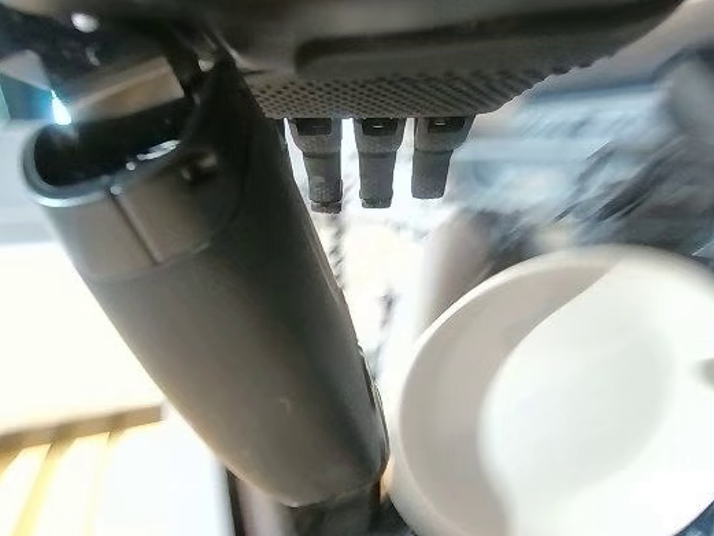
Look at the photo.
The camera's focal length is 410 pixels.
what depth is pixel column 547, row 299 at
Somewhere near 25.2 centimeters.
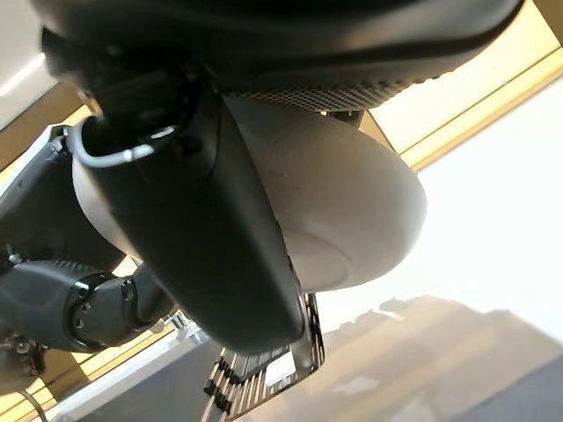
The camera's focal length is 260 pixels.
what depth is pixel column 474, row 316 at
Somewhere near 24.5 centimeters.
